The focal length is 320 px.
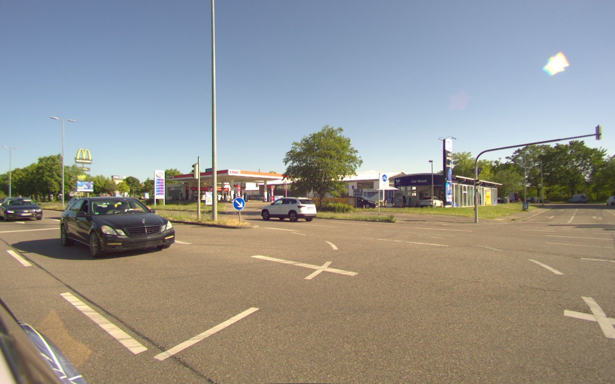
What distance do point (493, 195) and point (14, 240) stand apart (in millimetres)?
62721

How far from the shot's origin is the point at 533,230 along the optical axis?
17.3 meters

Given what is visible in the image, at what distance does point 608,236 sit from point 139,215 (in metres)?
18.8

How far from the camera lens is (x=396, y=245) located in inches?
375

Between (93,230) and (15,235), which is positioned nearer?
(93,230)

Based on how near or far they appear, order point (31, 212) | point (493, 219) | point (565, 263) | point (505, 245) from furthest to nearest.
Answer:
point (493, 219) → point (31, 212) → point (505, 245) → point (565, 263)

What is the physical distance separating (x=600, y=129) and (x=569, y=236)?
33.6 ft

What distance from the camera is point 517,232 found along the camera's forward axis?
1581 centimetres

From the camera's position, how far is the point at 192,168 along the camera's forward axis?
17731 mm

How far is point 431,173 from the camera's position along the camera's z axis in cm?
3948

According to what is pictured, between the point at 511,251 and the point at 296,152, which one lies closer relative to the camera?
the point at 511,251

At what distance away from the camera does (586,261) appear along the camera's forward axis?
23.3 feet

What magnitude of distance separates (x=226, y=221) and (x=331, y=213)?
739cm

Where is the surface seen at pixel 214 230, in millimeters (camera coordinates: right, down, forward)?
(-3865, 1698, 14016)

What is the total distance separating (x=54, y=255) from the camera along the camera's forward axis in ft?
27.1

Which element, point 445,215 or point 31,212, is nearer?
point 31,212

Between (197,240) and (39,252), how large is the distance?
4.18m

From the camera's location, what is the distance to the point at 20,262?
291 inches

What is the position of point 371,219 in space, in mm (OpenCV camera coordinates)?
(5266, 2098, 24463)

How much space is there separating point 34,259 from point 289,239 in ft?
22.3

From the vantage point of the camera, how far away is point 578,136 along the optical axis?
20.1m

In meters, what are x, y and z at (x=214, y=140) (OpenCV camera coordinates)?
(-4.53, -2.51, 16.40)

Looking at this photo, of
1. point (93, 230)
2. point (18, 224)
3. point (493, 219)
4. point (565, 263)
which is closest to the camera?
point (565, 263)
